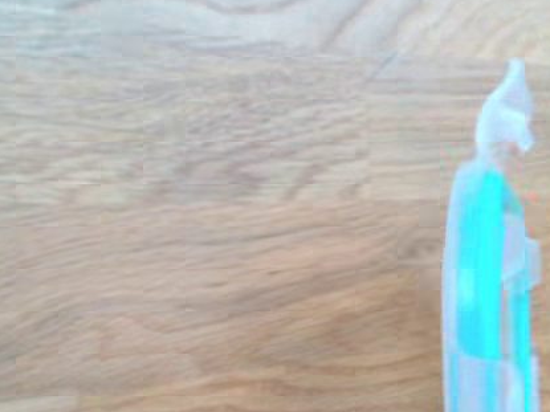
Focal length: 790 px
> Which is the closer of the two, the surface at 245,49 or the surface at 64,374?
the surface at 64,374
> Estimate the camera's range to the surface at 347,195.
approximately 25.9 cm
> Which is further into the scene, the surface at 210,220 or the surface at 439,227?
the surface at 439,227
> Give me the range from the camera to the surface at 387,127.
approximately 26.9 cm
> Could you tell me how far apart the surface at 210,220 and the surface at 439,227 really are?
approximately 8.7 cm
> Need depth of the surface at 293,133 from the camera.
approximately 25.0 cm
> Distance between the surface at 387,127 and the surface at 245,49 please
approximately 5.7 cm
